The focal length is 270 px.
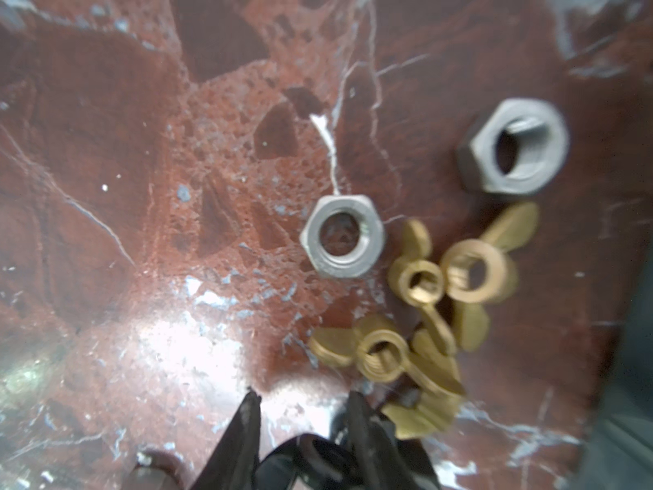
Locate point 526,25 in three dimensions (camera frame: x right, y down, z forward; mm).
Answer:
(60, -62, 90)

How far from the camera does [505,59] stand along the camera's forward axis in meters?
0.091

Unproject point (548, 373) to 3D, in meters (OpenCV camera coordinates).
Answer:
(0.081, 0.045, 0.111)

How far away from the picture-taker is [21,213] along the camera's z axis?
0.284 feet

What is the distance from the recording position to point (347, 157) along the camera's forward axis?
0.092 m

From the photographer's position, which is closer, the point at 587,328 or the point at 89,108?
the point at 89,108

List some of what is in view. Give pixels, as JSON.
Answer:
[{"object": "black ring", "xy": [315, 451]}]

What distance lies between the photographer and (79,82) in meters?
0.082

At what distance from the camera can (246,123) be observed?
8.8cm

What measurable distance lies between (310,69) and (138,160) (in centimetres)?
6.3

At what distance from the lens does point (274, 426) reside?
10.6cm

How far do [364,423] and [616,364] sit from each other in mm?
96

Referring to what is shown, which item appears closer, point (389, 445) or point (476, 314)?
point (389, 445)

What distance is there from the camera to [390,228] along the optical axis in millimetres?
97

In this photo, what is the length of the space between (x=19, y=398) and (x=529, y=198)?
0.201m

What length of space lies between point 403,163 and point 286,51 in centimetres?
5.0

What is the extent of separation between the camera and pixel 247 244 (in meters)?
0.094
